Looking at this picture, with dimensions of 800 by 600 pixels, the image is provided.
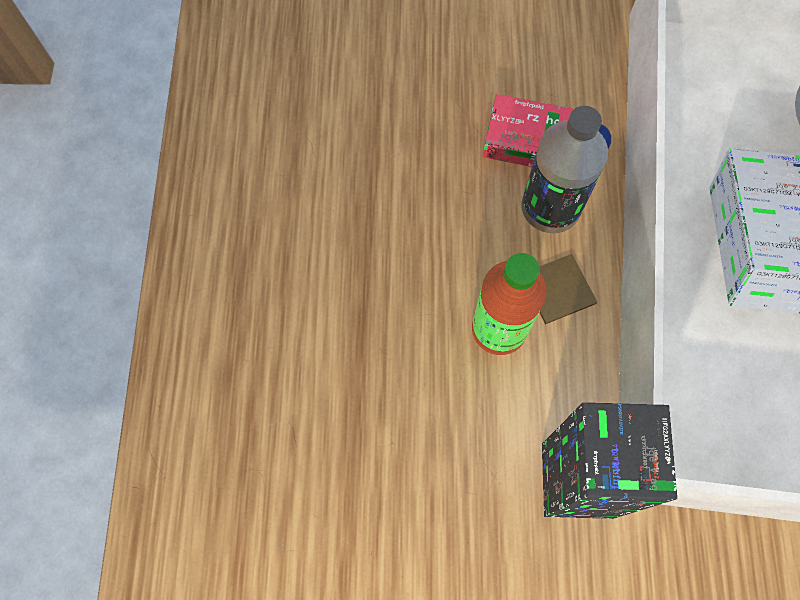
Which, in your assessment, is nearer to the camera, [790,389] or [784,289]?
[784,289]

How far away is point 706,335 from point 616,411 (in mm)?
276

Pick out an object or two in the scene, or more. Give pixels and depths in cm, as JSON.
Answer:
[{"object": "box", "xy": [519, 128], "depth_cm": 89.1}]

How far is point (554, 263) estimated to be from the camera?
858mm

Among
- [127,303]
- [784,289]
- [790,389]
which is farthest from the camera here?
[127,303]

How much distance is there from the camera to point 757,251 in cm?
75.7

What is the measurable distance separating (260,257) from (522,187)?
0.31 metres

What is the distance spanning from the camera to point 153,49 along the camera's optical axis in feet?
6.55

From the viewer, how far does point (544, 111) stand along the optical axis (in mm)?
899

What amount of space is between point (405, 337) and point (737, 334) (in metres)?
0.36

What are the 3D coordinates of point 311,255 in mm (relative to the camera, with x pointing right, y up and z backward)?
(-99, 50, -869)

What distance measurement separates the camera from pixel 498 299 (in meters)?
0.71

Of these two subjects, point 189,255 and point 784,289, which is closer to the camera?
point 784,289

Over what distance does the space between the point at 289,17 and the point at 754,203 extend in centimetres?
59.5

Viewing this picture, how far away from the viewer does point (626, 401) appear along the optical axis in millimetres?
781

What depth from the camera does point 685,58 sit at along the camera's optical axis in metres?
0.95

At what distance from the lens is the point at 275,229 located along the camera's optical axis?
34.63 inches

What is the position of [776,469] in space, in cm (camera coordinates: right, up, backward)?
(38.0, -17.1, -78.3)
